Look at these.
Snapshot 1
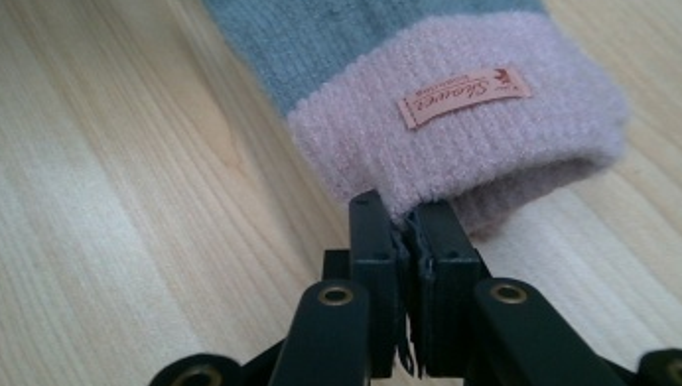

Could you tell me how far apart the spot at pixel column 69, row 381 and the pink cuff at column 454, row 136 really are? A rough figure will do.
That's roughly 13 centimeters.
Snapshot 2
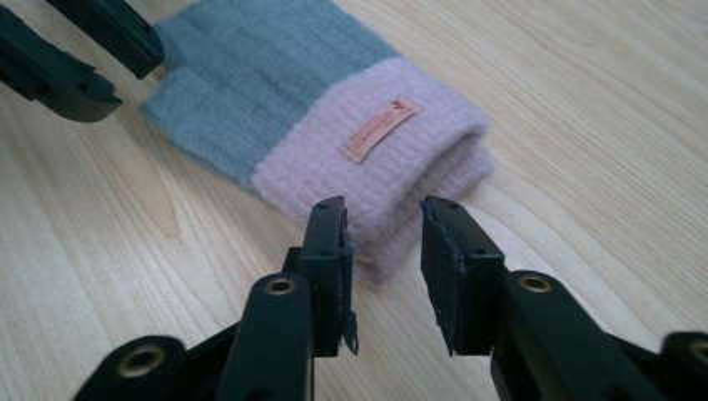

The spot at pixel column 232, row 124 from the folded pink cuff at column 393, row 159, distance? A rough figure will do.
~7 centimeters
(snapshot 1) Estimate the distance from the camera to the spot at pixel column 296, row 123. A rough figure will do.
It's about 11 centimeters away.
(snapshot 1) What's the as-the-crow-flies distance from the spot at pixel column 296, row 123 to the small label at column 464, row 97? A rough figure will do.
roughly 4 centimeters
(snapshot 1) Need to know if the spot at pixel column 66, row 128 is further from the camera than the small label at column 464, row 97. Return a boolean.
True
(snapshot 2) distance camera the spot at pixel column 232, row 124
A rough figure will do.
About 15 centimeters.
